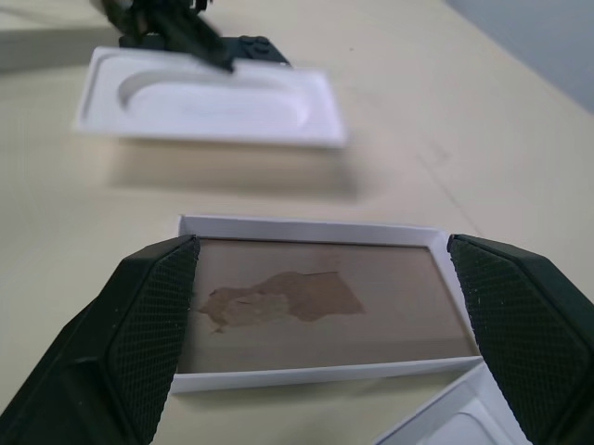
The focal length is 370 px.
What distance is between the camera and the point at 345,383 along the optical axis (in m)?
0.186

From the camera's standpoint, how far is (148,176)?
0.246 meters

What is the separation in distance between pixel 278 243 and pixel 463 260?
149 millimetres

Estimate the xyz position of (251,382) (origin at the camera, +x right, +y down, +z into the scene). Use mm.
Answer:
(-20, 76, 172)

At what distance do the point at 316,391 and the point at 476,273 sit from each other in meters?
0.121

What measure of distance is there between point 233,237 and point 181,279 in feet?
0.468

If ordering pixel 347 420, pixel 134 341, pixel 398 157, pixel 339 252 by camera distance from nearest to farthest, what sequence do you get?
pixel 134 341 < pixel 347 420 < pixel 339 252 < pixel 398 157

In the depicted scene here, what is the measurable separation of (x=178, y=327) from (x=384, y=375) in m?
0.145

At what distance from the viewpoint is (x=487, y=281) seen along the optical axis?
8.3 cm

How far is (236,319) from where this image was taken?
0.195 m

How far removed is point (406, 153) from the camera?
13.53 inches

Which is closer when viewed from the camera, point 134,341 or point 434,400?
point 134,341

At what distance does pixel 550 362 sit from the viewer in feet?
0.206

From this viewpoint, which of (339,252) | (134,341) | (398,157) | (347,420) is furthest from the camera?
(398,157)

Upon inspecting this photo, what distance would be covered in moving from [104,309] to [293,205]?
0.662 ft

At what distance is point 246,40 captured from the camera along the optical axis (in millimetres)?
376

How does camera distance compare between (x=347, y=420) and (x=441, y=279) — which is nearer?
(x=347, y=420)

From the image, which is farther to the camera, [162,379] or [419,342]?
[419,342]

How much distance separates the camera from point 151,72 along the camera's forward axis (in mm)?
257

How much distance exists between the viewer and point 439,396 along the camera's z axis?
0.189 metres

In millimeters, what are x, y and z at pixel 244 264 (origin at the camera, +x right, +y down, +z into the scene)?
(-28, 25, 218)

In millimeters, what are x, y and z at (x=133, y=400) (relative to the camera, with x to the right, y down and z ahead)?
(-27, 31, 62)

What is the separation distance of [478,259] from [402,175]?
0.792ft
